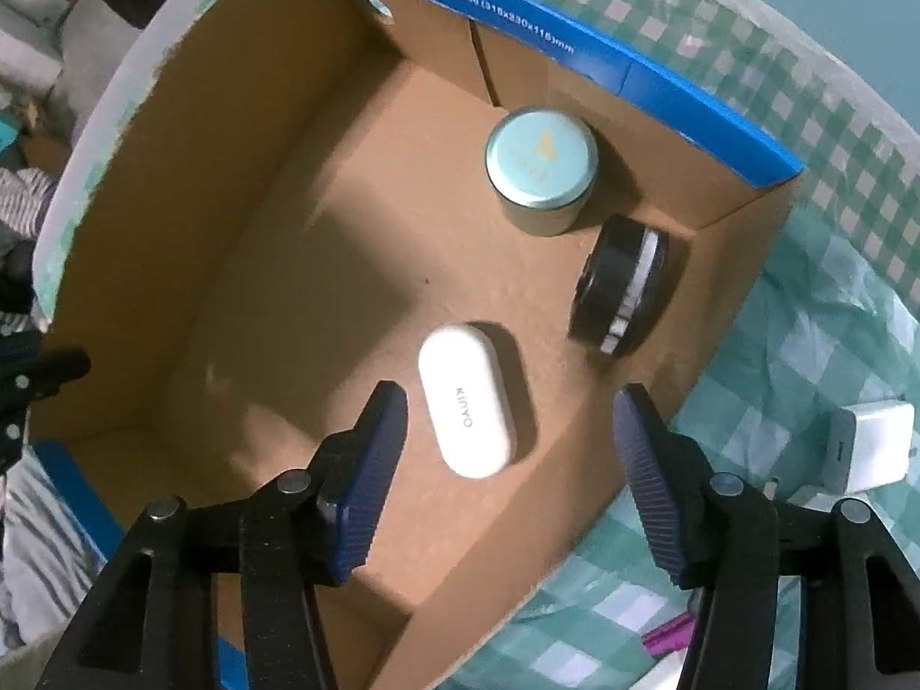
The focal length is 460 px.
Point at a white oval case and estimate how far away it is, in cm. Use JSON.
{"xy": [466, 410], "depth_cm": 20.1}
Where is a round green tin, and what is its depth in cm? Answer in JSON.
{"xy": [541, 169], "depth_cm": 17.0}
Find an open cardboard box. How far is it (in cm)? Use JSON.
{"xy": [176, 273], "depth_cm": 21.0}
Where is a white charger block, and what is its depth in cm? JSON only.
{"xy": [870, 446], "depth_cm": 18.1}
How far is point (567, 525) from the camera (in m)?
0.13
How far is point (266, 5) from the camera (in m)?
0.16
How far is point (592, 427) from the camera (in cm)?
18.5
